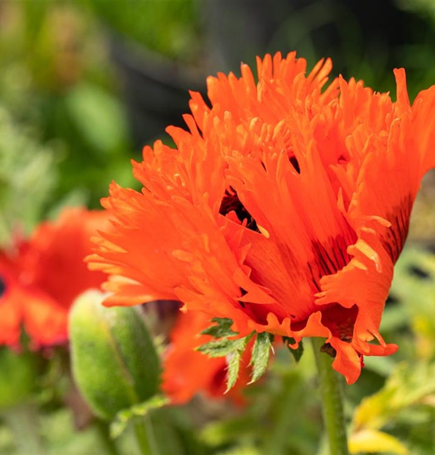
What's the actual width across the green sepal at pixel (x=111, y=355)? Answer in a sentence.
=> I'd say 1.0 in.
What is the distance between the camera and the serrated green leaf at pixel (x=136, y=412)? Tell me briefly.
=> Close to 15.5 in.
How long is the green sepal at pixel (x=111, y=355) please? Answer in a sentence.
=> It measures roughly 1.4 in.
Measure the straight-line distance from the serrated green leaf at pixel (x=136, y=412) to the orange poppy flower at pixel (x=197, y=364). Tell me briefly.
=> Somewhere around 3.0 in.
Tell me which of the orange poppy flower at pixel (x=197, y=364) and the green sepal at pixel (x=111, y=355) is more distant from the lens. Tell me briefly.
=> the orange poppy flower
